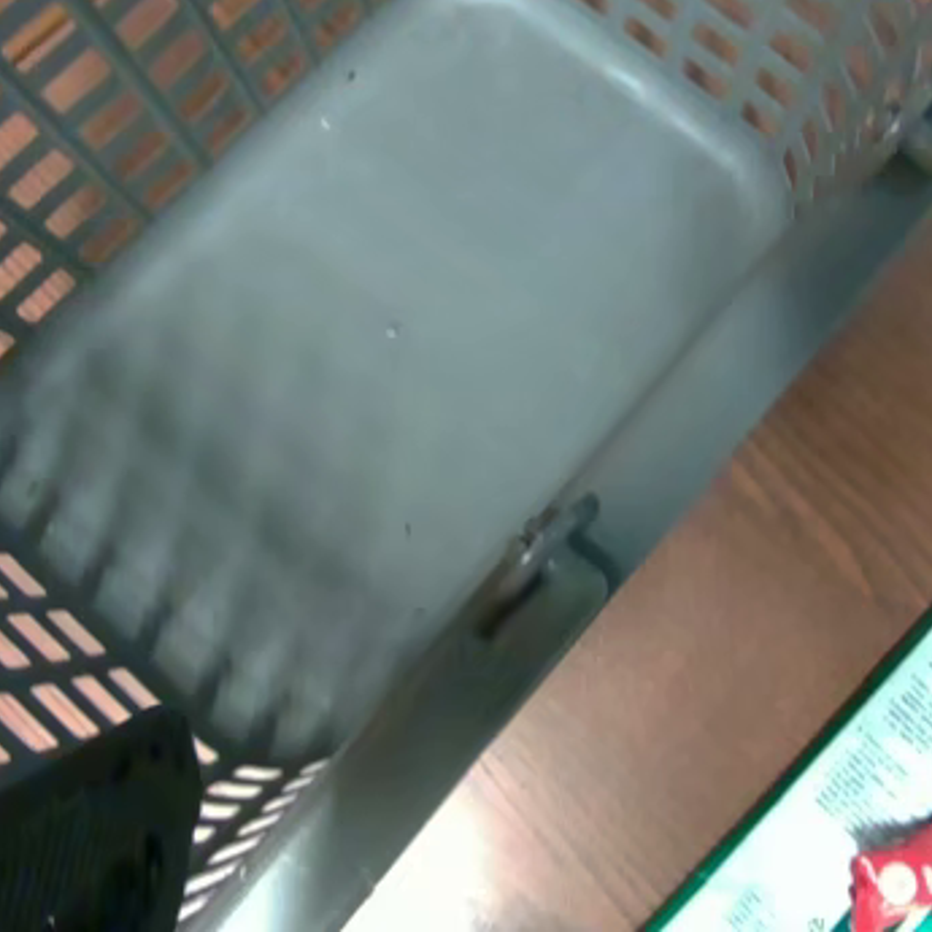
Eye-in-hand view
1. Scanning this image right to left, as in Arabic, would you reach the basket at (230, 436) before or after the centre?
after
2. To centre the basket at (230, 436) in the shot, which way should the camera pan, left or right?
left
